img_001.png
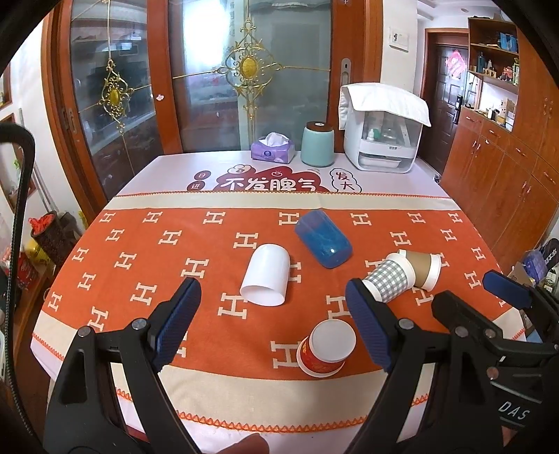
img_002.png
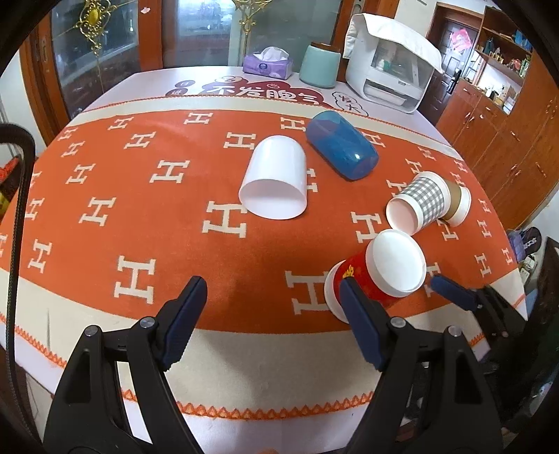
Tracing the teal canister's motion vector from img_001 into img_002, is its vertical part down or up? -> up
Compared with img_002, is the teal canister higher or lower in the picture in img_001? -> lower
